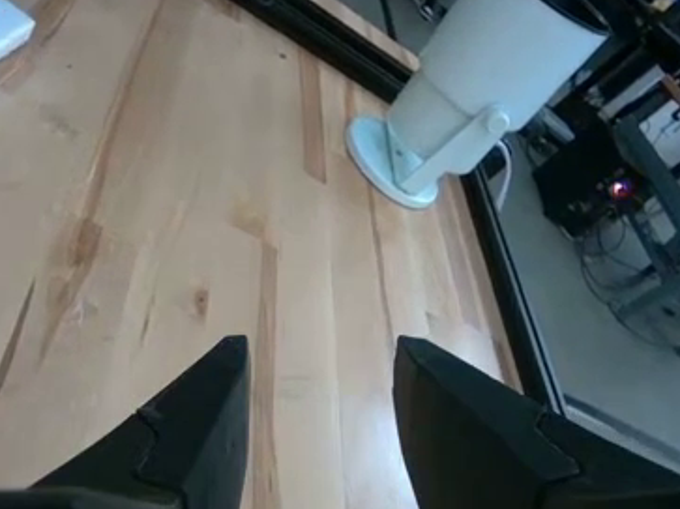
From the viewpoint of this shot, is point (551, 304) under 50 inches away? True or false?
False.
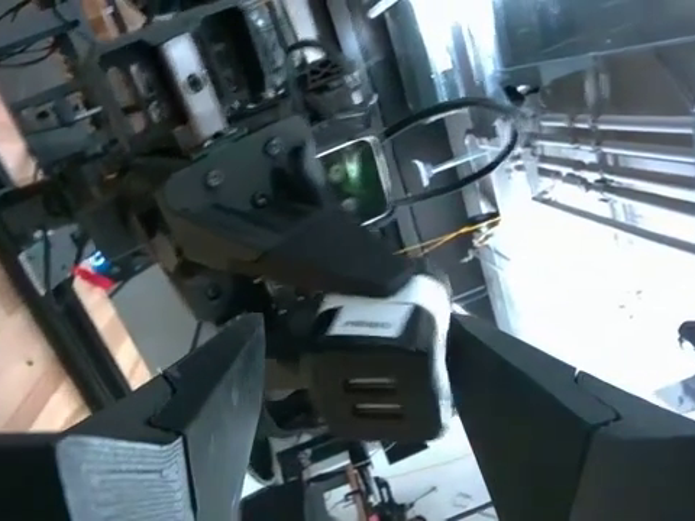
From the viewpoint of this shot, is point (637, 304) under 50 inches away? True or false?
False.
